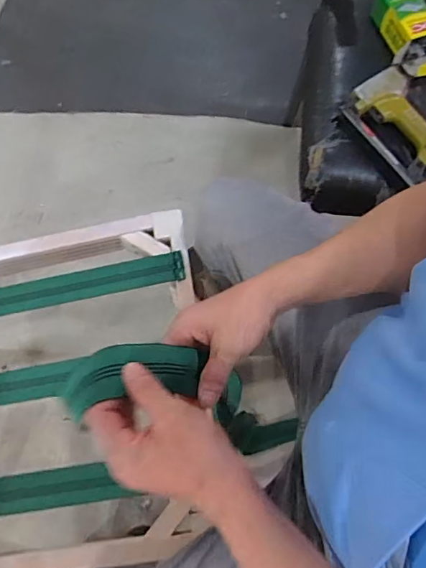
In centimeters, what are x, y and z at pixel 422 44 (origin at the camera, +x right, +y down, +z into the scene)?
(34.7, -39.7, 80.2)

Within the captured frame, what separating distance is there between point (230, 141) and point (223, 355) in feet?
3.007

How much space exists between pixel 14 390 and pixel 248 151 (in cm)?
85.5

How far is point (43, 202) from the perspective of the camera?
48.46 inches

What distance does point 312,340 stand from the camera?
1.888 feet

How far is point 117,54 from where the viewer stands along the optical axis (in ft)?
4.657

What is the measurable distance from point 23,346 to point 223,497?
85.8cm

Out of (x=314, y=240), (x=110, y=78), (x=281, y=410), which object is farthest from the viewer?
(x=110, y=78)

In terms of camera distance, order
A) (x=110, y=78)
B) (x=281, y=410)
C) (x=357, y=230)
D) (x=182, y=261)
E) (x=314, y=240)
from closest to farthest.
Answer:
(x=357, y=230)
(x=314, y=240)
(x=182, y=261)
(x=281, y=410)
(x=110, y=78)

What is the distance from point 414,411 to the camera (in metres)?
0.317

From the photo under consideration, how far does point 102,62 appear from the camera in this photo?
141.5cm

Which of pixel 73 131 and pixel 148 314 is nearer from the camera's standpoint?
pixel 148 314

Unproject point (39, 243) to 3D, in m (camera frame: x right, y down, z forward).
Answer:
(-0.259, -0.061, 0.742)

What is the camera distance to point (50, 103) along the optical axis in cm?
140.7

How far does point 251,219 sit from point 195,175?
679 mm

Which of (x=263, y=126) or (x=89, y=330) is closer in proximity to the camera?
(x=89, y=330)

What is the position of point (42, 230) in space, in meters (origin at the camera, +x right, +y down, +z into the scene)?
(-0.414, -0.129, 1.202)

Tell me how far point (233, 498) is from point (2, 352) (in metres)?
0.889

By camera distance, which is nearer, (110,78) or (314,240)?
(314,240)

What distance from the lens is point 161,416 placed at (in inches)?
15.32

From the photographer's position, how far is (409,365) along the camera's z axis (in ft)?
1.152

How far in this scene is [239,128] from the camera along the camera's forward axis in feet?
4.191

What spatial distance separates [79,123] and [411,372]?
1171mm
